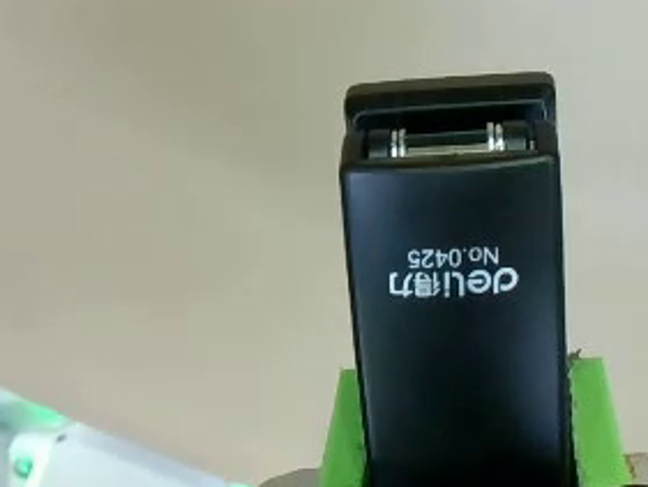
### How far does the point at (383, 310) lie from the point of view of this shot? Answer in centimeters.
10.8

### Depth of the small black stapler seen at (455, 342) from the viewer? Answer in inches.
4.2

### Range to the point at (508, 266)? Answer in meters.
0.104

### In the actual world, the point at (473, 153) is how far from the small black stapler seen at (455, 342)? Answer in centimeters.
2.5

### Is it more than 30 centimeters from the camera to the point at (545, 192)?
no

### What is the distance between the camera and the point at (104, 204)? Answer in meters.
0.327

